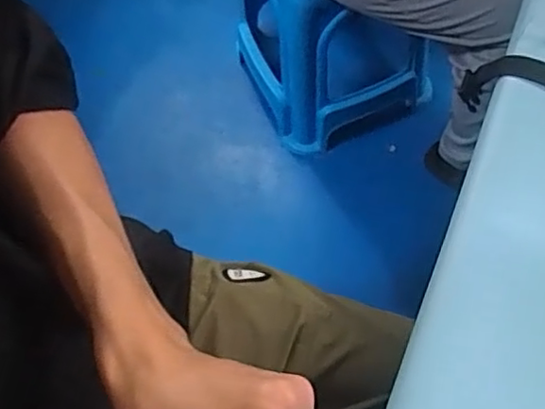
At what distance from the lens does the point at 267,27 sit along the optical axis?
1485 mm

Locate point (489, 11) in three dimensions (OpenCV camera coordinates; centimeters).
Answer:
(29.2, -26.0, 80.6)

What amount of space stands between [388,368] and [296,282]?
4.79 inches

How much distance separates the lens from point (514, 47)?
57.7 centimetres

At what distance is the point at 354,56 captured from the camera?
1525mm

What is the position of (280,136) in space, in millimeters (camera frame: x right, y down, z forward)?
(21, -152, 1402)

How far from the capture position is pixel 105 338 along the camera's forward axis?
0.33m

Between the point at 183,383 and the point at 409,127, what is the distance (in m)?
1.15

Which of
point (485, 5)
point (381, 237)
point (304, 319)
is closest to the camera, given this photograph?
point (304, 319)

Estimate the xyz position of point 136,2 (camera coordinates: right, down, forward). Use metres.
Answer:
(-0.345, -0.524, 1.692)

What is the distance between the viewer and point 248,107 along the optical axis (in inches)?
56.45

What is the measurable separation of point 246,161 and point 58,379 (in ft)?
3.24

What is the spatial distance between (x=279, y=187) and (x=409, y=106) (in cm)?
36.1

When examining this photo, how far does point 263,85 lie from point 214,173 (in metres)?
0.23

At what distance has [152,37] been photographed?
1.63m

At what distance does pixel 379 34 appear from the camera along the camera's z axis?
1.48 meters

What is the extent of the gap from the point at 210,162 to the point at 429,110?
51.1 cm

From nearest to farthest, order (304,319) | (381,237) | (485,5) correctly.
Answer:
(304,319)
(485,5)
(381,237)

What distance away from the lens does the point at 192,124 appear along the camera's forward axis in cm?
149.2

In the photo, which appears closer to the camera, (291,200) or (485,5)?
(485,5)

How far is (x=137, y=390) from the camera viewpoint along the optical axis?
313 mm
